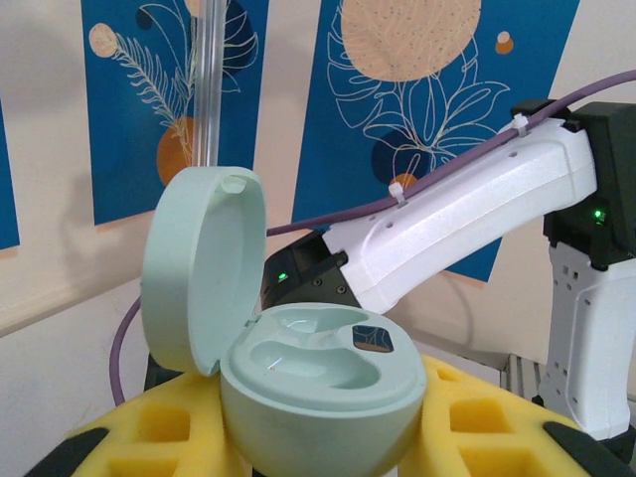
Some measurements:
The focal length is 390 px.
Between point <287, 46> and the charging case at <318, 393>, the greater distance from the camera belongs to point <287, 46>.
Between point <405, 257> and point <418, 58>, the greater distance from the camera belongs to point <418, 58>.
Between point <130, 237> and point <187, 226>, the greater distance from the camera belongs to point <130, 237>.
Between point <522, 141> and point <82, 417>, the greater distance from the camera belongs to point <82, 417>.
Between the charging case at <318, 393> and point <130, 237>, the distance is 81.7 centimetres.
